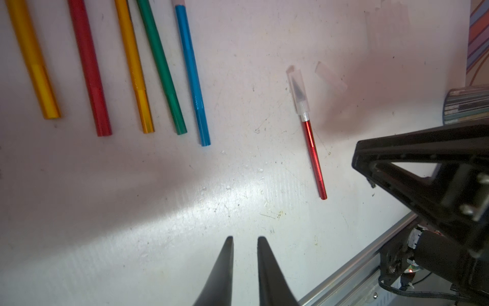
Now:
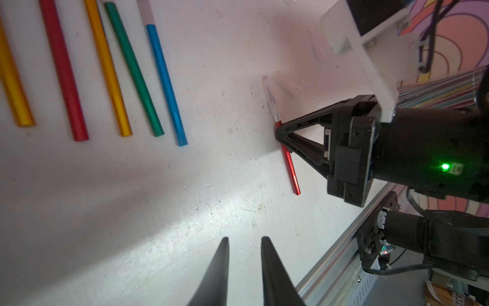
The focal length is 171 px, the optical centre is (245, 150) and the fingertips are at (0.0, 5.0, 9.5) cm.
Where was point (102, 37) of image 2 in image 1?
[127, 21]
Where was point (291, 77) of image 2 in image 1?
[334, 69]
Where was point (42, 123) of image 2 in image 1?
[68, 115]
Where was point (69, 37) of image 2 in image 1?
[94, 20]
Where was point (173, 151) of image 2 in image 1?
[195, 150]
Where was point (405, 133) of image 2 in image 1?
out of view
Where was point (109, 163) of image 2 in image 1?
[131, 159]
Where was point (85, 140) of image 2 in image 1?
[108, 135]
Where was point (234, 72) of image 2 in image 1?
[269, 63]
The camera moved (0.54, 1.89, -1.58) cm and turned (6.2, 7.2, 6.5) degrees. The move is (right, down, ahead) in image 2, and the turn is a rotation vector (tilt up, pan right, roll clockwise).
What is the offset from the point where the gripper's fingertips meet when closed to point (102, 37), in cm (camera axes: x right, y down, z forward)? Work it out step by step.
Same point in image 1: (127, 21)
Lens distortion: small
Without the rotation = (127, 21) rotated by (-6.2, -7.2, -6.5) degrees = (89, 52)
Shift in y = 52 - 37 = 15 px
Pixels from centre = 52 - 150 = -98 px
Depth = (focal length · move down - pixels from centre · move ahead) / shift = (171 · 1.89 - (-98) · (-1.58)) / 15 = (323.19 - 154.84) / 15 = 168.35 / 15 = 11.2 cm
Right of the camera ≈ -9.4 cm
Down from the camera ≈ -6.9 cm
From the fingertips = (right, down, depth) - fingertips = (-9.4, -6.9, 11.2) - (0.0, 5.0, 9.5) = (-9.4, -11.9, 1.7) cm
Would the fingertips close on that exact spot? no
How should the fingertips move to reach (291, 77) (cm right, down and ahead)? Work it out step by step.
Same point in image 1: (334, 69)
Lens distortion: small
Without the rotation = (334, 69) rotated by (-6.2, -7.2, -6.5) degrees = (297, 87)
Shift in y = 87 - 77 = 10 px
Pixels from centre = 87 - 150 = -63 px
Depth = (focal length · move down - pixels from centre · move ahead) / shift = (171 · 1.89 - (-63) · (-1.58)) / 10 = (323.19 - 99.54) / 10 = 223.65 / 10 = 22.4 cm
Right of the camera ≈ 6.1 cm
Down from the camera ≈ -9.0 cm
From the fingertips = (right, down, depth) - fingertips = (6.1, -9.0, 22.4) - (0.0, 5.0, 9.5) = (6.1, -14.0, 12.9) cm
Would the fingertips close on that exact spot? no
